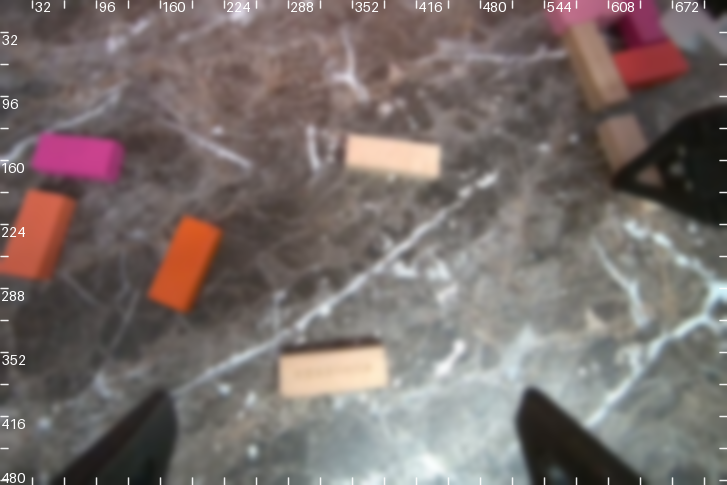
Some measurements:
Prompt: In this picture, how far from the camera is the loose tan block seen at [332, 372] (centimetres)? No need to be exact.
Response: About 24 cm

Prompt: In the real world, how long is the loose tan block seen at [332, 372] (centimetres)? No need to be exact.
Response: About 7 cm

